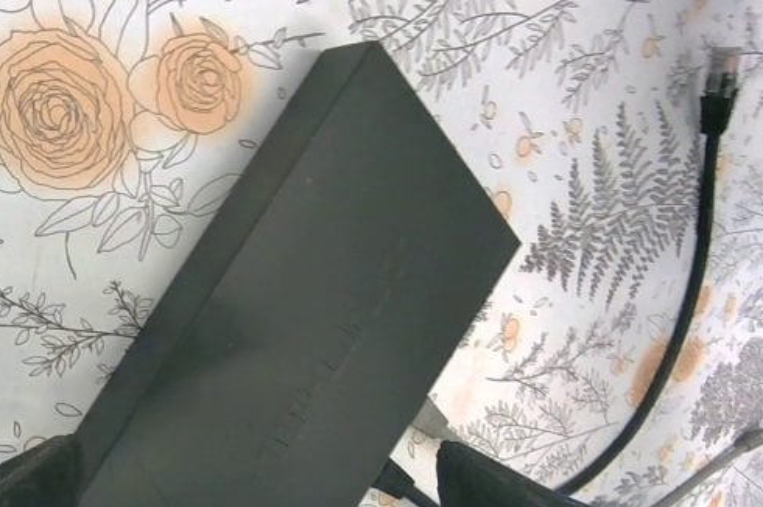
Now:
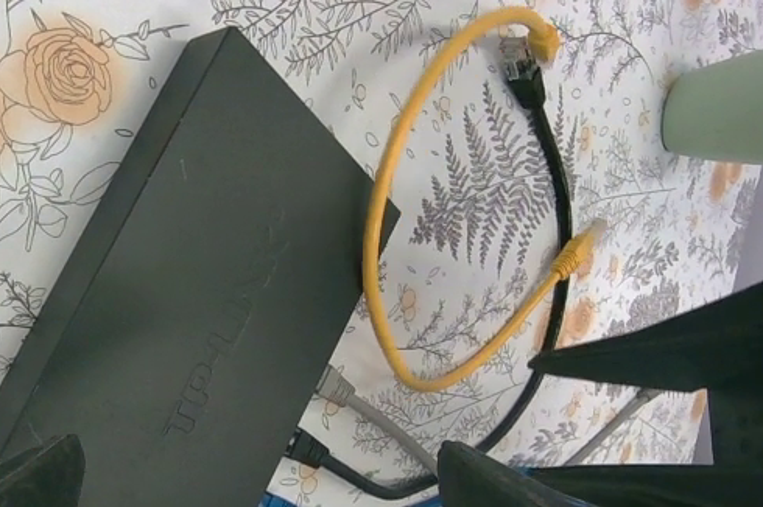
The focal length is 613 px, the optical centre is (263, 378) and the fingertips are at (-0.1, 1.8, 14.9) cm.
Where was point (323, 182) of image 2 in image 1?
[444, 204]
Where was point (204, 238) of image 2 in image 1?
[321, 260]
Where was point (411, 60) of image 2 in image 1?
[546, 78]
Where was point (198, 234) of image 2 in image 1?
[316, 255]
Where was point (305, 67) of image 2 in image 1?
[437, 82]
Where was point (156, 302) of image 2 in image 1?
[266, 323]
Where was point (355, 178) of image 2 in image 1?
[477, 201]
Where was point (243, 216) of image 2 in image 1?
[362, 238]
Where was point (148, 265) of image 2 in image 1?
[263, 285]
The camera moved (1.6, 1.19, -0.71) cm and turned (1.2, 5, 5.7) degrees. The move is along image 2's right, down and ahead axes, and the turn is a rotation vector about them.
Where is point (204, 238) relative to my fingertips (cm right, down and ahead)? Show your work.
Same point in image 1: (321, 260)
Lens distortion: small
Without the rotation = (321, 260) rotated by (-1.2, -5, -5.7) degrees = (256, 271)
Shift in x = 256 - 204 = 52 px
Pixels from centre = 256 - 263 = -7 px
Depth = (focal length × move right - pixels from centre × move ahead) / shift = (613 × 1.6 - (-7) × (-0.71)) / 52 = (980.8 - 4.97) / 52 = 975.83 / 52 = 18.8 cm
Right of the camera = (x - centre x) × depth / focal length = (204 - 263) × 18.8 / 613 = -1.8 cm
Down from the camera = (y - centre y) × depth / focal length = (238 - 378) × 18.8 / 613 = -4.3 cm
Offset = (right, down, depth) - fingertips = (-1.8, -4.3, 18.8) - (-0.1, 1.8, 14.9) = (-1.7, -6.1, 3.9) cm
Is that point where the fingertips would close? no
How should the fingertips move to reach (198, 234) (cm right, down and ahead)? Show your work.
Same point in image 1: (316, 255)
Lens distortion: small
Without the rotation = (316, 255) rotated by (-1.2, -5, -5.7) degrees = (251, 267)
Shift in x = 251 - 198 = 53 px
Pixels from centre = 251 - 263 = -12 px
Depth = (focal length × move right - pixels from centre × move ahead) / shift = (613 × 1.6 - (-12) × (-0.71)) / 53 = (980.8 - 8.52) / 53 = 972.28 / 53 = 18.3 cm
Right of the camera = (x - centre x) × depth / focal length = (198 - 263) × 18.3 / 613 = -1.9 cm
Down from the camera = (y - centre y) × depth / focal length = (234 - 378) × 18.3 / 613 = -4.3 cm
Offset = (right, down, depth) - fingertips = (-1.9, -4.3, 18.3) - (-0.1, 1.8, 14.9) = (-1.8, -6.1, 3.4) cm
Is that point where the fingertips would close? no
